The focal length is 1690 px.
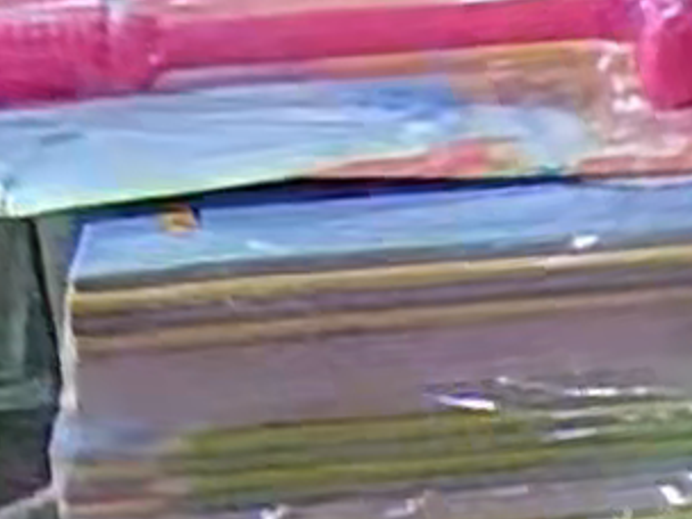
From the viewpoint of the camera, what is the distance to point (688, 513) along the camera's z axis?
0.38 m

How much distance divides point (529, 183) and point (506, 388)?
44mm

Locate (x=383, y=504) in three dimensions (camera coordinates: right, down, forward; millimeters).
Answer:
(8, 55, 379)

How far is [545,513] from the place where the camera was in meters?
0.38

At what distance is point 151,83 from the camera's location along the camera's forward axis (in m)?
0.40

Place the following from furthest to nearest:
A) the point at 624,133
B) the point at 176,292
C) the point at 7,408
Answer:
the point at 7,408
the point at 624,133
the point at 176,292

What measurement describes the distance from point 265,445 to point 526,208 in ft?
0.25

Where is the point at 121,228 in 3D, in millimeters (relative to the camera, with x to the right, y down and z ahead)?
(-44, -6, 346)

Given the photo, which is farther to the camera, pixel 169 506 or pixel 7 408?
pixel 7 408

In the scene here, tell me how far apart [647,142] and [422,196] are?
0.06 m

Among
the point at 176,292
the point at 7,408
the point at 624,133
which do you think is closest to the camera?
the point at 176,292

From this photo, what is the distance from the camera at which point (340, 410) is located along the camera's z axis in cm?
36.1

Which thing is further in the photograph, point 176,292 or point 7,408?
point 7,408

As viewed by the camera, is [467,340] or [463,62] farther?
[463,62]

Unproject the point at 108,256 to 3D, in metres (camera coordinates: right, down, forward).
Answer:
(-0.046, -0.001, 0.343)

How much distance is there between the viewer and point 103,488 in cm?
37.2

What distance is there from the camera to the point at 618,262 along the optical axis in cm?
34.3

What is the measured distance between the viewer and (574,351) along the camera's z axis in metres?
0.35

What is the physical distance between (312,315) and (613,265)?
0.06 meters

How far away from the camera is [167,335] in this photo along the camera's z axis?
342 millimetres

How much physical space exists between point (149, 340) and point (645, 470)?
11.6cm

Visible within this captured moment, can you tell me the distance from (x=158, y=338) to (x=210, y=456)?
37 millimetres

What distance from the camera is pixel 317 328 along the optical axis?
0.34 metres
